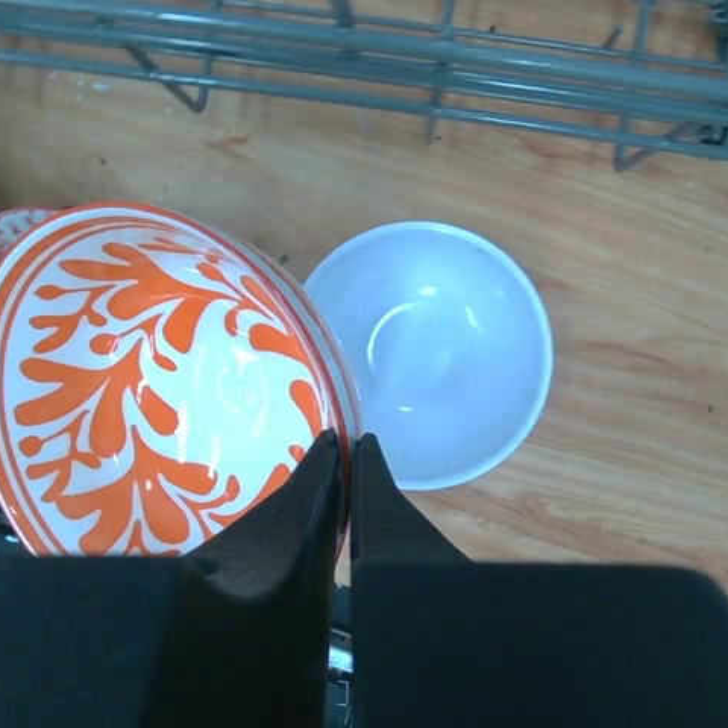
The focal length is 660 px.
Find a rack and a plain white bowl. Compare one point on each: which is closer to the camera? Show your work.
Rack: at (727, 102), depth ≈ 18.1 cm
Plain white bowl: at (426, 302), depth ≈ 31.7 cm
Comparison: 18.1 < 31.7
Answer: rack
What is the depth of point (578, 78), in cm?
18.0
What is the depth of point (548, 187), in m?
0.334
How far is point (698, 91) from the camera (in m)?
0.179
